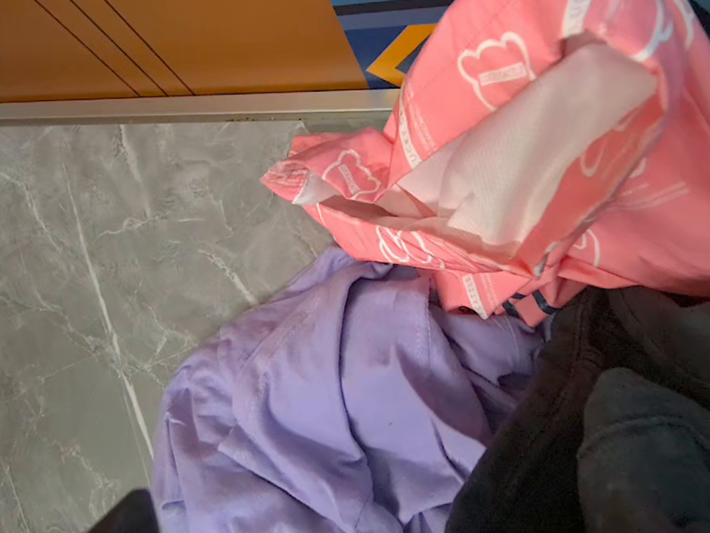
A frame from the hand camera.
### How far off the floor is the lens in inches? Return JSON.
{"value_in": 14.4}

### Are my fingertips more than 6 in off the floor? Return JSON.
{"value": true}

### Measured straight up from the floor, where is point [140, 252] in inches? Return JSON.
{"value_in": 0.0}

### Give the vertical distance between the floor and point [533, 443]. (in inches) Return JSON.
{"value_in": 4.7}

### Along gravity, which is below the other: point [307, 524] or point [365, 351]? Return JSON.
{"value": "point [307, 524]"}

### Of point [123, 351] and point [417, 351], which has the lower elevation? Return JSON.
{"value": "point [123, 351]"}

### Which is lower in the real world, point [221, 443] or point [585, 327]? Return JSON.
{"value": "point [221, 443]"}

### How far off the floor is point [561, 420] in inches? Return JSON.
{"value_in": 4.4}

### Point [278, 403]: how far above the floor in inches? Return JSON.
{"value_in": 1.9}

